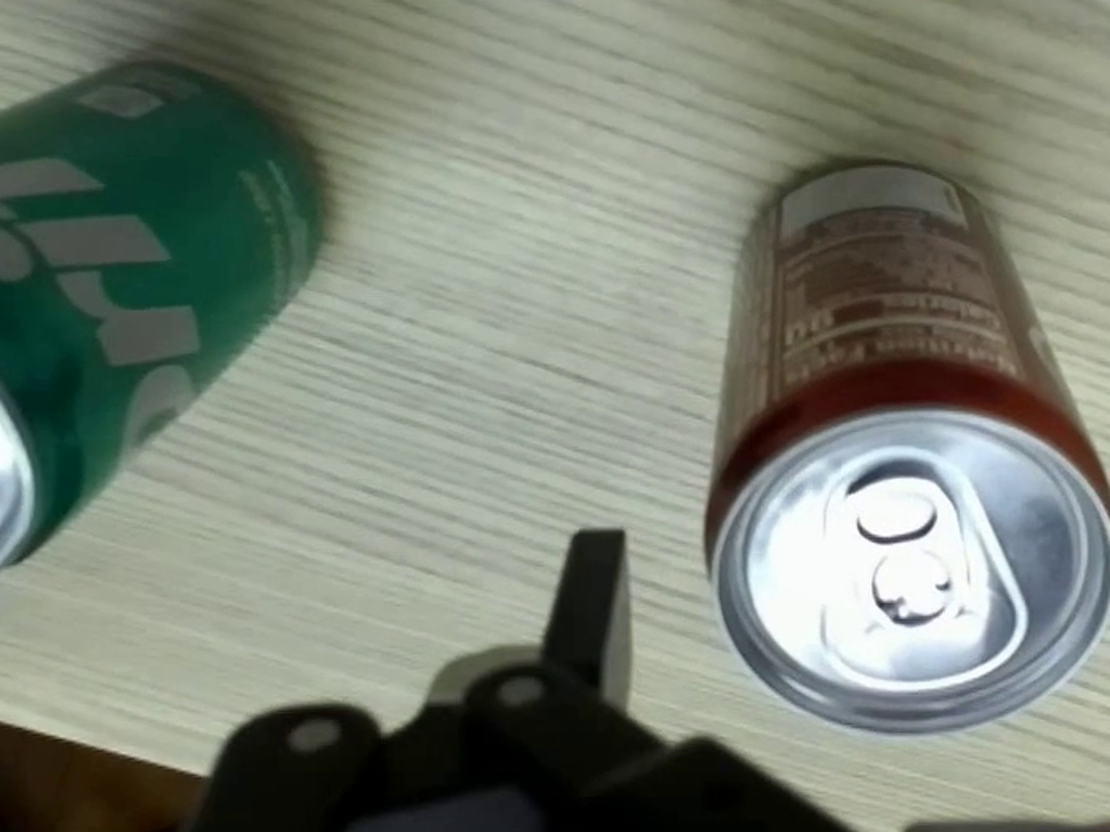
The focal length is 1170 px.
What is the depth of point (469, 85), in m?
0.23
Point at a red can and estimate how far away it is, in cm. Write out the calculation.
Pixel: (909, 504)
Opposite edges: (716, 466), (1083, 428)
Span in the image = √((1083 - 716)² + (466 - 428)²) = 369 px
Actual span ≈ 4.8 cm
Distance from the camera = focal length × actual span / span in the image = 1170 × 4.8 / 369 = 15.2 cm
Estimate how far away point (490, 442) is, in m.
0.27
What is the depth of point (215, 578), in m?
0.29
